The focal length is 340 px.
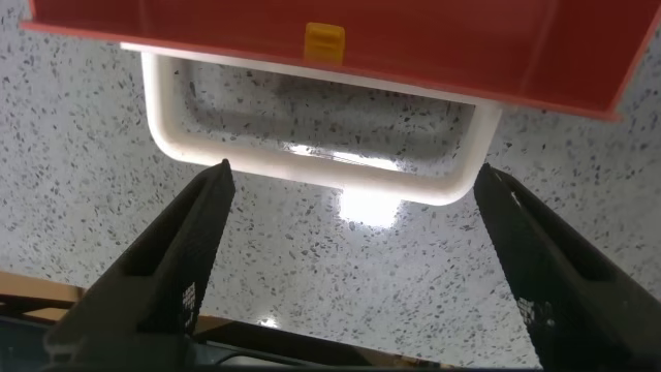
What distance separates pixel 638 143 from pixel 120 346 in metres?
0.23

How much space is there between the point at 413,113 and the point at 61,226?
237 mm

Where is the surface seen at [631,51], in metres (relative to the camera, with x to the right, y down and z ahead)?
(0.092, -0.042, 0.101)

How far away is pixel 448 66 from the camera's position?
0.16 meters

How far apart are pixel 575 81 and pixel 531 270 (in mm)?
80

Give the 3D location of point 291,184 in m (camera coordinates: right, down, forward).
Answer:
(-0.021, -0.003, 0.193)

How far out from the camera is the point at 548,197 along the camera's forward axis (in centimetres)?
18.1

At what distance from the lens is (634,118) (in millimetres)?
162

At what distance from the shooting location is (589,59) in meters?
0.12

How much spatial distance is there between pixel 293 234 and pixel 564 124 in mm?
157

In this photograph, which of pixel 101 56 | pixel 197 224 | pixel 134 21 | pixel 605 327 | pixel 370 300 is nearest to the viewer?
pixel 605 327

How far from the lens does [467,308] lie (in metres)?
0.21

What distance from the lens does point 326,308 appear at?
8.90 inches

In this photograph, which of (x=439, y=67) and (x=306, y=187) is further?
(x=306, y=187)

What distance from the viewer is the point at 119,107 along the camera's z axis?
186 millimetres

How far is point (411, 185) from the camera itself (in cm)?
15.0

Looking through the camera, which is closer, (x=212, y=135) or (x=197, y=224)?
(x=197, y=224)

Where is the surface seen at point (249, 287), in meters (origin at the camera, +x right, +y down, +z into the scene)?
(-0.053, 0.066, 0.226)

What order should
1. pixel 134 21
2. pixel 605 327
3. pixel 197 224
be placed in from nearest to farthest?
1. pixel 605 327
2. pixel 197 224
3. pixel 134 21

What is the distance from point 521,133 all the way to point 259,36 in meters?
0.14

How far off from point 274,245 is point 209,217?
0.363 feet

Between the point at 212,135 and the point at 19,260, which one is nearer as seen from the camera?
the point at 212,135

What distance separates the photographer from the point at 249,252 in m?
0.21
